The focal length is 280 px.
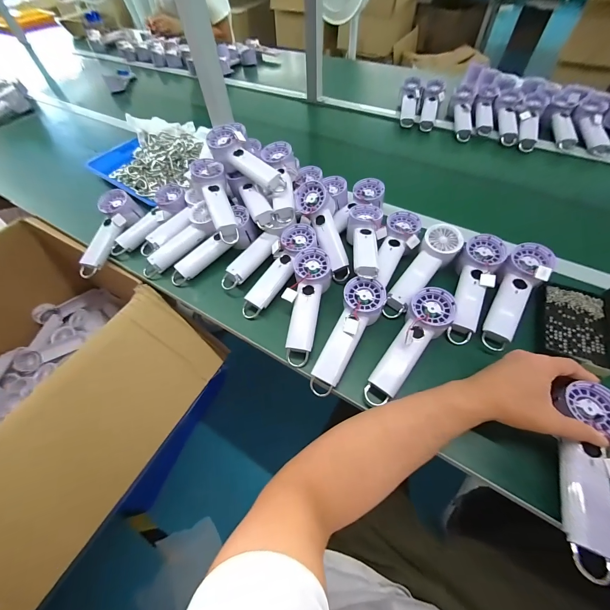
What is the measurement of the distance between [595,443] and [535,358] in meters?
0.101

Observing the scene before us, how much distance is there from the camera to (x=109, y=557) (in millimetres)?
897

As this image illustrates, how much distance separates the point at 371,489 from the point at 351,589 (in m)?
0.182

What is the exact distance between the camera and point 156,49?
4.203ft

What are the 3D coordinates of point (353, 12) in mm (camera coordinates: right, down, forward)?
(228, -1370, 1305)

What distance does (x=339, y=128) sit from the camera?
1057 millimetres

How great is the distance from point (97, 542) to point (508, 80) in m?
1.962

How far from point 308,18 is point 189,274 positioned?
84.8cm

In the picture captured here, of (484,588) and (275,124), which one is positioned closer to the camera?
(484,588)

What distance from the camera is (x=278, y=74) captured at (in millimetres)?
1279

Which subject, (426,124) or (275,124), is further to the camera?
(275,124)

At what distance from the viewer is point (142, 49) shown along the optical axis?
1315 millimetres

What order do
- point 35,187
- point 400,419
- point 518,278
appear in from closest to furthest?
point 400,419 < point 518,278 < point 35,187

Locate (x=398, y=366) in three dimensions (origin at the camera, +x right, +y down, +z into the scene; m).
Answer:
(0.132, 0.087, 0.394)

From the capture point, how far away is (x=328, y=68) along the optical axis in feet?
5.002

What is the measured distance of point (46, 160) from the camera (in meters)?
1.167

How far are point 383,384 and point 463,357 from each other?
6.16 inches

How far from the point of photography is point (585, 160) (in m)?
0.761

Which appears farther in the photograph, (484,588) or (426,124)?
(426,124)

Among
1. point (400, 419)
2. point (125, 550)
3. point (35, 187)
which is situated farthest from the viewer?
point (35, 187)

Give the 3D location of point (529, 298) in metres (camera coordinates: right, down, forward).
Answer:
(0.361, -0.011, 0.448)

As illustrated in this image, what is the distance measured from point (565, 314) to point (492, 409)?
26.1 cm

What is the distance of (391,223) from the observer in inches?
21.03
